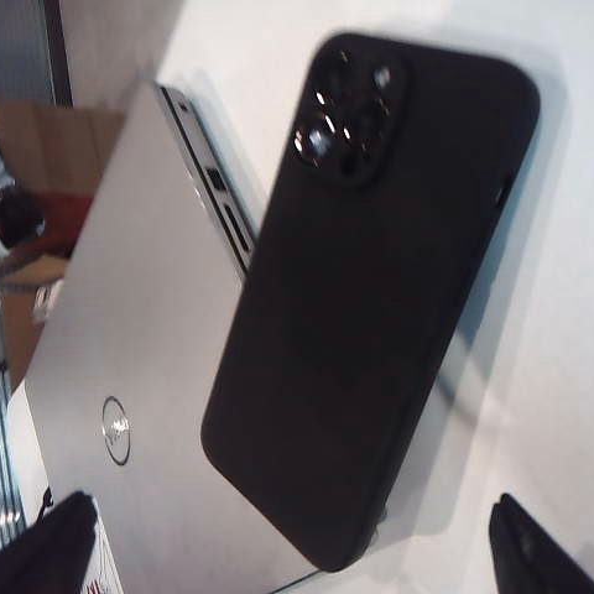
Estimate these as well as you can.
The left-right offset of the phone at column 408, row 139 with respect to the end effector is 24 millimetres right.
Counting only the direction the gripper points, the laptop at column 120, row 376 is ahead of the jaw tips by 181 millimetres.
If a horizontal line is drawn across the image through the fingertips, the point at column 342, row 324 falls above it.
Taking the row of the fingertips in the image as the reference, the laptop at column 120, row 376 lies above it.
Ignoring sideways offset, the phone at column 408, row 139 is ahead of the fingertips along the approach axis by 100 millimetres.
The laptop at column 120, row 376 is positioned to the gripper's left.
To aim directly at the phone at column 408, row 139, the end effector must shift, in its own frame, up.
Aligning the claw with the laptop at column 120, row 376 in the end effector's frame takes 122 millimetres left and 122 millimetres down.
